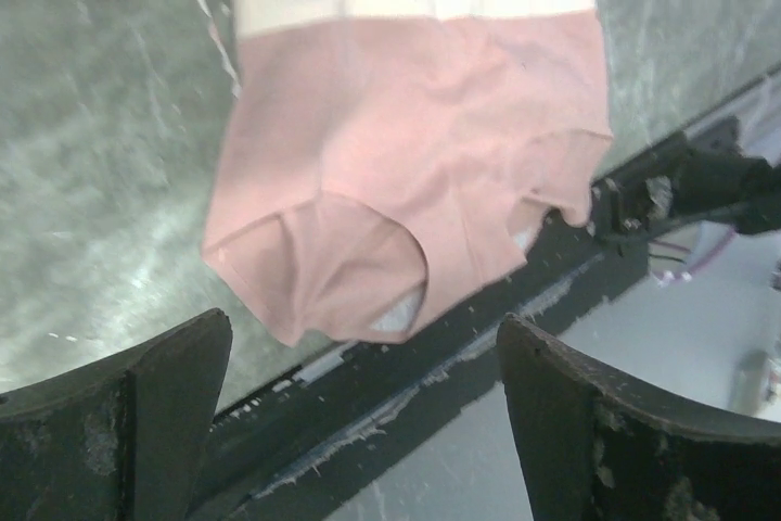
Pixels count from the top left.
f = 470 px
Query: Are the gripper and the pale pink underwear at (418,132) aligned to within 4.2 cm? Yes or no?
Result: No.
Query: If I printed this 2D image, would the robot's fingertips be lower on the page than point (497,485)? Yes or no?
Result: No.
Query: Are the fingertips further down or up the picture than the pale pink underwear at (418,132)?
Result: Down.
